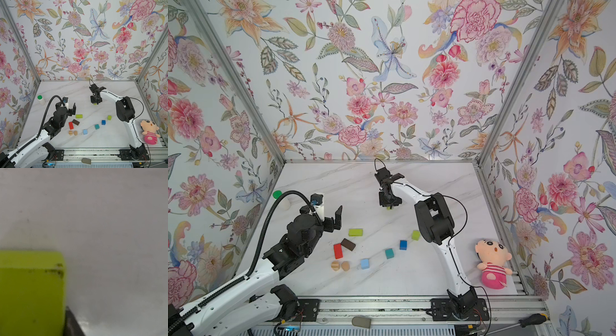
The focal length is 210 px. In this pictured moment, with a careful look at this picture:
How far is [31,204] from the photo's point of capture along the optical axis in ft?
0.281

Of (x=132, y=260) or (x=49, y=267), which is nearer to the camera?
(x=49, y=267)

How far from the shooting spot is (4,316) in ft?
0.272

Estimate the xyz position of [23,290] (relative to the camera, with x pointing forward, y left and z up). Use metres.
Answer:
(0.081, 0.023, -0.014)

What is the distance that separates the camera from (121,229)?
3.88 inches

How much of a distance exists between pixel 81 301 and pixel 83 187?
0.162 feet

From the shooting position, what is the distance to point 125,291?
10.9cm

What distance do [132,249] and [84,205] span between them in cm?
2.9

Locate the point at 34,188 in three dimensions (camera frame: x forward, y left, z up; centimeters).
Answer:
(8.4, 2.0, 2.4)

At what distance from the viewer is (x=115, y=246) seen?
0.101m

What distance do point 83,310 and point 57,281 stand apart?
30 mm

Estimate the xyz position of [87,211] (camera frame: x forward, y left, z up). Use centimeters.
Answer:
(9.2, -0.1, 1.6)

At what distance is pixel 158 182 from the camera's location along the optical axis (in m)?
0.095

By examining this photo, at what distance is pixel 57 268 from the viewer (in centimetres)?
8.3

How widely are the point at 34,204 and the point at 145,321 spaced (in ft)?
0.239

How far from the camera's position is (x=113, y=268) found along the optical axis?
10.4cm

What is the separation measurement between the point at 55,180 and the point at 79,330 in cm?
5.5

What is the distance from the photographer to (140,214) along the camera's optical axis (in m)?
0.098
